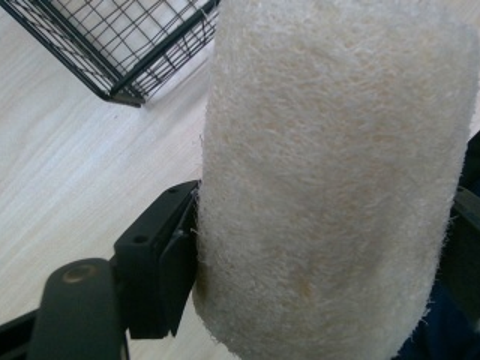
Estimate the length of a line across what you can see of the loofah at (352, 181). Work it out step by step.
Real size ≈ 5.6 cm
Edges: (202, 171), (455, 189)
Apparent size = √((455 - 202)² + (189 - 171)²) = 254 px
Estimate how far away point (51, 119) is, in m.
0.218
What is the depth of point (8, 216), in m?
0.223
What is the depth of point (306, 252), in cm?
6.4
